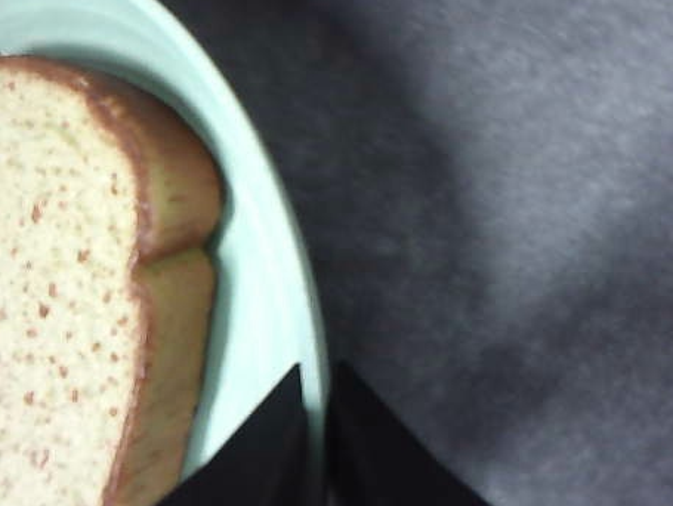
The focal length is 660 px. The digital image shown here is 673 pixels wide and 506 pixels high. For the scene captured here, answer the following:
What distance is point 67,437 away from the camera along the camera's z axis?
0.495 feet

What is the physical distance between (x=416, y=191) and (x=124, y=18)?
0.071 m

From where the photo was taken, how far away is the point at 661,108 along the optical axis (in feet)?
0.406

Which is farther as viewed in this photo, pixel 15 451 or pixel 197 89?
pixel 15 451

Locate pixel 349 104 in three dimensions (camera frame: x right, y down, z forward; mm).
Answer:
(3, -34, 149)

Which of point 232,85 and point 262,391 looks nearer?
point 262,391

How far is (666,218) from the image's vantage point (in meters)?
0.123

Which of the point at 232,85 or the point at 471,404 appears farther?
the point at 232,85

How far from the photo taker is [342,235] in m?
0.148

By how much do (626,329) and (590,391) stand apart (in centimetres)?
1.3

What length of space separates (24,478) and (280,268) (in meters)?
0.091

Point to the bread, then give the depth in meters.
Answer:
(12, 315), 0.157 meters

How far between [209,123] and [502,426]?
8.5cm

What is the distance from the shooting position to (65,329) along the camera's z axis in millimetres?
149

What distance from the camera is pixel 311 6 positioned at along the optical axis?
6.09 inches

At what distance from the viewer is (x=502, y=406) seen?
0.133m

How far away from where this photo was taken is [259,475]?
83mm

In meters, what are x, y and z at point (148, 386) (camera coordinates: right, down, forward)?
(-0.039, 0.028, 0.140)
